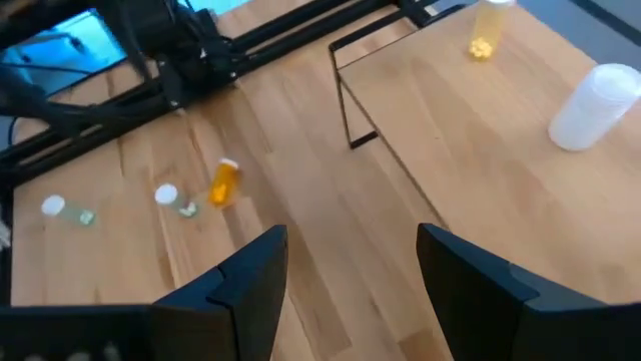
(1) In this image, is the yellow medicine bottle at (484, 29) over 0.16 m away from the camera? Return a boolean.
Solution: True
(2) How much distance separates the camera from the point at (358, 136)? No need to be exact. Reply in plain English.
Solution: Maybe 0.46 m.
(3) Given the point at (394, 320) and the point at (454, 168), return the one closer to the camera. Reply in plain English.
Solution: Pretty sure it's the point at (454, 168).
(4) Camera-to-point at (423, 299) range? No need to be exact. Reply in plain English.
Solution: The depth is 0.36 m.
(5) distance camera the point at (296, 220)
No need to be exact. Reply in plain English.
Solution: Around 0.42 m.
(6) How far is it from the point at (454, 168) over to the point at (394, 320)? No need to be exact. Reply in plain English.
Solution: About 0.19 m apart.
